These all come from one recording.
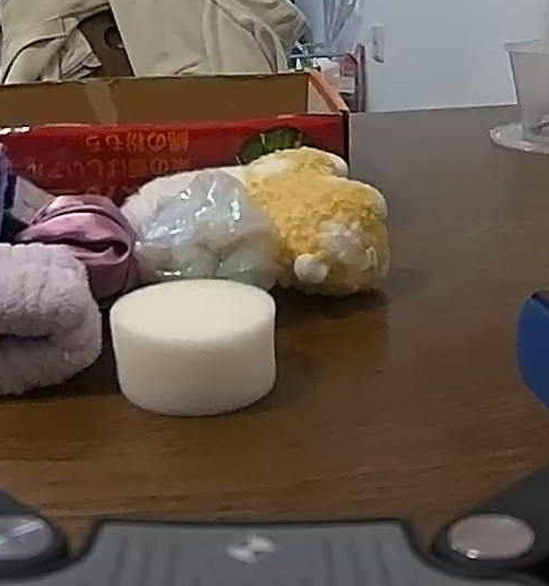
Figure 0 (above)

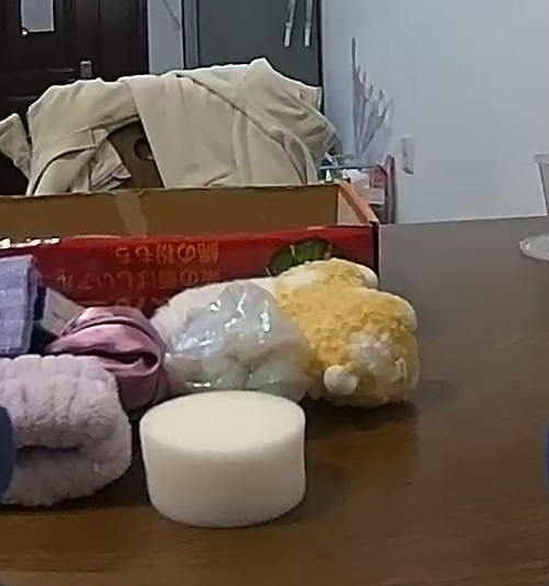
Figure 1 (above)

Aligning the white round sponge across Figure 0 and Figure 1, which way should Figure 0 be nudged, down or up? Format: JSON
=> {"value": "down"}
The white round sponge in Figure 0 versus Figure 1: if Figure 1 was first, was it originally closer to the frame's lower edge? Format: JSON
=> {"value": "yes"}
